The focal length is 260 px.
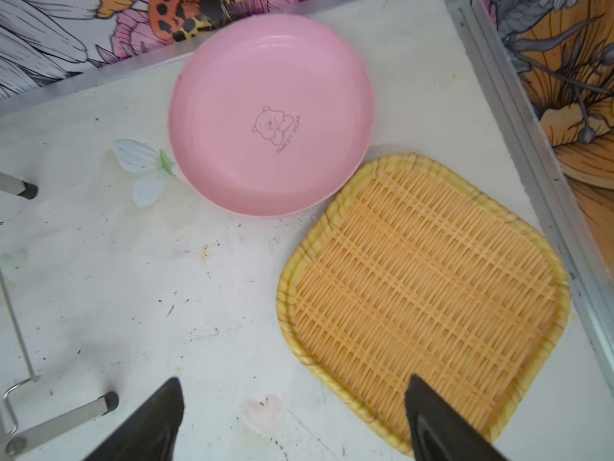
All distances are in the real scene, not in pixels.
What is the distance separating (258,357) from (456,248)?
193 mm

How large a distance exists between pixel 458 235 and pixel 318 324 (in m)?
0.138

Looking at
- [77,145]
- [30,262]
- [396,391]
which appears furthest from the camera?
[77,145]

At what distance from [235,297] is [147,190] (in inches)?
5.64

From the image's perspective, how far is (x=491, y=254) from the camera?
22.0 cm

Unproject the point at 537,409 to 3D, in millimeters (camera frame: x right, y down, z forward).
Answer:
(188, 137, 214)

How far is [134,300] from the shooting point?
9.45 inches

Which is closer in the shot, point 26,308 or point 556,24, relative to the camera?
point 26,308

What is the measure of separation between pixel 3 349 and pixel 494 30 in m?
0.641

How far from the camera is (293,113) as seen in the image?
27.2 centimetres

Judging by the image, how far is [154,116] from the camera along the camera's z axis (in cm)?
28.3

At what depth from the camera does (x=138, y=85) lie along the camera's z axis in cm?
29.2

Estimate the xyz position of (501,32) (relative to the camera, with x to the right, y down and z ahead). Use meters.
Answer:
(0.235, -0.224, 0.340)

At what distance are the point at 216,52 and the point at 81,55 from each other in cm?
18.1

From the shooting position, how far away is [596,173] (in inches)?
10.74

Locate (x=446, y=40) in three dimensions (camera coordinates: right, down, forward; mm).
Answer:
(144, -185, 288)

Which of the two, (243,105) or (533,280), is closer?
(533,280)

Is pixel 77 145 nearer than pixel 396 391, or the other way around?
pixel 396 391

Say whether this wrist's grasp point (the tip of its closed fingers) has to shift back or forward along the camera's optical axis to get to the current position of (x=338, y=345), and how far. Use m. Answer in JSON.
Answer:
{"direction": "forward", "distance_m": 0.120}

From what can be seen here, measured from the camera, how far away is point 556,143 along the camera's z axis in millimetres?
305

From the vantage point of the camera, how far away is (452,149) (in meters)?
0.262

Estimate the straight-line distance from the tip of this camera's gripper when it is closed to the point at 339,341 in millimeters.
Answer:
129

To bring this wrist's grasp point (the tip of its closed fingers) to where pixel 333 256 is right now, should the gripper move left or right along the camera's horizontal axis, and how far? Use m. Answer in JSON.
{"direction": "right", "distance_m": 0.028}

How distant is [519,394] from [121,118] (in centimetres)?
44.1

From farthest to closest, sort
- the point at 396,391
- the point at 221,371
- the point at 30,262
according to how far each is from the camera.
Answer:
the point at 30,262, the point at 221,371, the point at 396,391

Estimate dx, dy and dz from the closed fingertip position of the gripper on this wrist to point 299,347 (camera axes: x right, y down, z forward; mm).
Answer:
(0, 34, 114)

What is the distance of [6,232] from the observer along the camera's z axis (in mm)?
258
